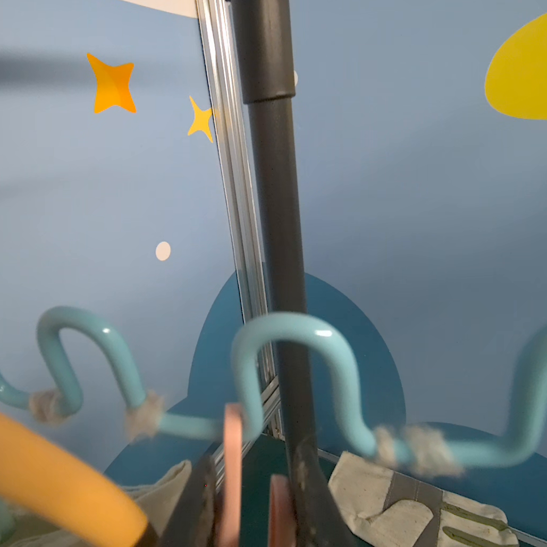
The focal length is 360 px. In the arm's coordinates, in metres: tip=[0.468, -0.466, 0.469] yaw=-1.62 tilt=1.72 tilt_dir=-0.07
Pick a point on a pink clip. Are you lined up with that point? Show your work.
Pink clip: pixel (233, 439)
Going straight down, the gripper lands at: (251, 458)
Offset right in the picture ≈ -0.004 m
Offset up in the picture ≈ -0.005 m (measured parallel to the ground, though from here the point appears above the landing spot)
Picture right, in the arm's axes = (cos(yaw), sin(yaw)) = (cos(-1.62), sin(-1.62)) = (-0.049, -0.999)
Picture up, in the arm's axes = (-sin(yaw), cos(yaw)) = (0.999, -0.049)
Move = offset right × picture right + offset up × picture up = -0.004 × (-0.049, -0.999) + (-0.005) × (0.999, -0.049) = (-0.005, 0.004) m
New position = tip + move = (0.468, -0.466) + (-0.005, 0.004) = (0.463, -0.462) m
Length of the move = √((-0.005)² + 0.004²) = 0.006 m
Lined up (within 0.02 m)? 0.006 < 0.02, so yes
